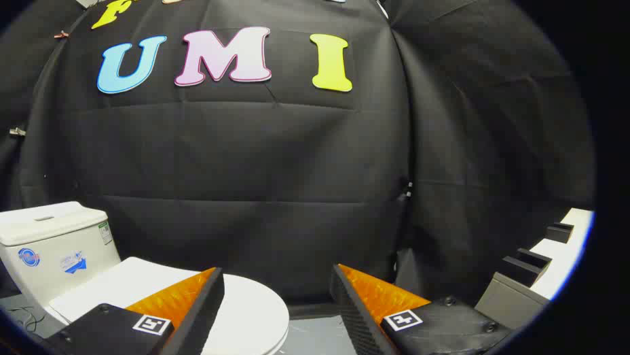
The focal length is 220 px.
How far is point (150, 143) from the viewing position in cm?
64.2

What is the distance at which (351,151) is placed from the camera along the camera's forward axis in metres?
0.859

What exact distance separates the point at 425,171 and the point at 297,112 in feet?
1.942

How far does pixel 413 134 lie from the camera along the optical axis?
0.908 metres

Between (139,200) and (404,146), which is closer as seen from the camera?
(139,200)

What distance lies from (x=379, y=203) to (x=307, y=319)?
32.18 inches

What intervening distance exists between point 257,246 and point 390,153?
703 mm

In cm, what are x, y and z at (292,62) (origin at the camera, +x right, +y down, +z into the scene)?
(-7.2, -52.6, 75.7)

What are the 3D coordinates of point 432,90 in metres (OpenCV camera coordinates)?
(0.519, -0.408, 0.754)

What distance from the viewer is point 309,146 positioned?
0.816 metres

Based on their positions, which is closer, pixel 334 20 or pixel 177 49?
pixel 177 49

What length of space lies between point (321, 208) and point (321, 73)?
24.31 inches

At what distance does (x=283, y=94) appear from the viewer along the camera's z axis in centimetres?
76.3

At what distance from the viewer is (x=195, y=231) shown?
0.729m

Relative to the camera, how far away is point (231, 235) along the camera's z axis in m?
0.774

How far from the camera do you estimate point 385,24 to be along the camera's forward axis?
854mm

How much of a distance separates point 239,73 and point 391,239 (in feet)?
3.464

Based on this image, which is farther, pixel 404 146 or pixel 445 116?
pixel 404 146

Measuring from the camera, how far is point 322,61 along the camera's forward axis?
0.787 metres

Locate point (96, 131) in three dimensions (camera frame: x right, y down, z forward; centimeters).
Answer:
(-89.9, -22.1, 54.2)

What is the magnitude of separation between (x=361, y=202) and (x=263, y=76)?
2.279 feet
